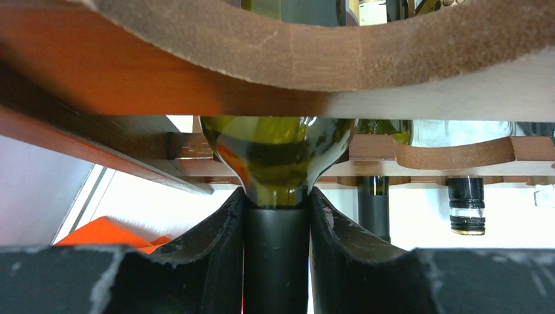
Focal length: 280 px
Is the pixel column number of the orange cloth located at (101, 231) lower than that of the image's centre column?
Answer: yes
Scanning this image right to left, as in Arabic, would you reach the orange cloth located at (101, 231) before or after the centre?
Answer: after
